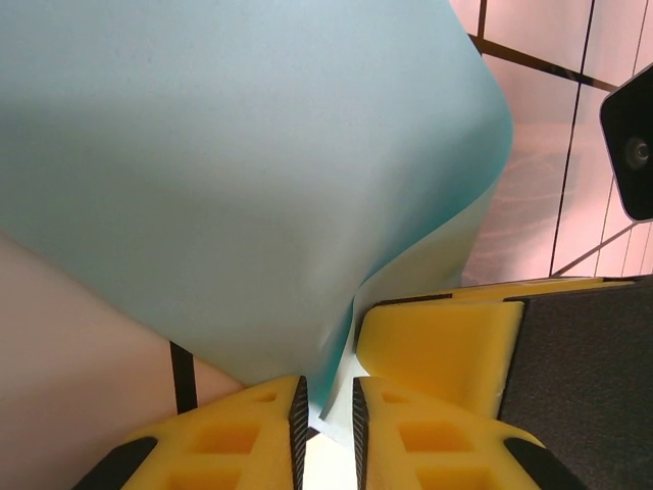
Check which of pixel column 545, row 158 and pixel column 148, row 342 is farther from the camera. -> Pixel column 545, row 158.
